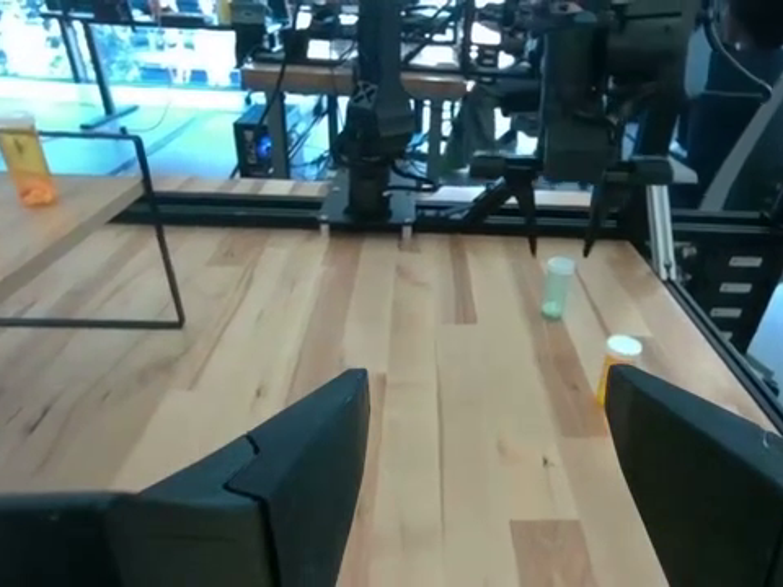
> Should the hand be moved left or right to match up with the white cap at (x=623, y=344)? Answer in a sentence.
From the hand's current position, the white cap at (x=623, y=344) is to the right.
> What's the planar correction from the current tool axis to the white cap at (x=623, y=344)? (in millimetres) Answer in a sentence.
The in-plane displacement from the gripper axis to the white cap at (x=623, y=344) amounts to 134 mm to the right and 120 mm down.
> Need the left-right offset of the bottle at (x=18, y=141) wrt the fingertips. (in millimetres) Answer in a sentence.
To line the gripper up with the bottle at (x=18, y=141), it needs to move 286 mm to the left.
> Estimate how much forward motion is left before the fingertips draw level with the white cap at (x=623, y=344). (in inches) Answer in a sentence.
The white cap at (x=623, y=344) lies ahead of the gripper tips, along the gripper axis, by 11.1 in.
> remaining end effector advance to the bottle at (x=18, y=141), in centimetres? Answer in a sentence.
Projected onto the approach axis, the distance from the fingertips to the bottle at (x=18, y=141) comes to 25.8 cm.
